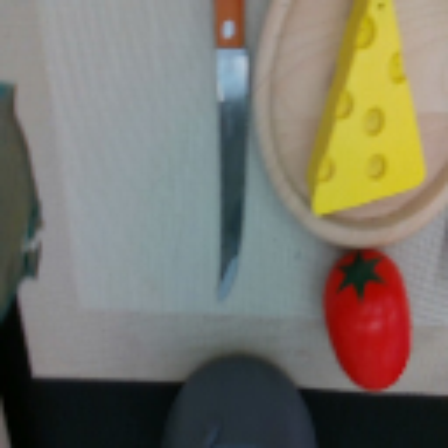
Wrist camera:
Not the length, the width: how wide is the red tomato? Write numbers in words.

five centimetres

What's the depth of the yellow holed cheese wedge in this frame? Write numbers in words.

twenty-two centimetres

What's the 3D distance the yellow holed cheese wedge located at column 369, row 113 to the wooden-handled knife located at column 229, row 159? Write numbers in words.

eight centimetres

